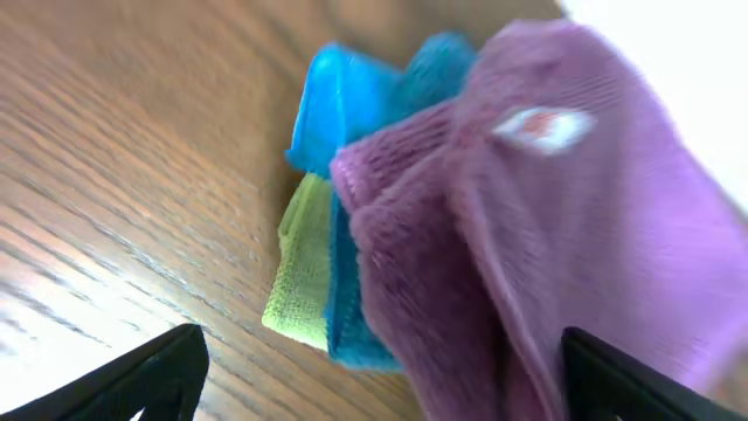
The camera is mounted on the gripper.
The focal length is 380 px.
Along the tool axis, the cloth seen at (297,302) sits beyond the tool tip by 5 cm.
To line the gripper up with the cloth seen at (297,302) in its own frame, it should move 3 cm to the left and 3 cm down.
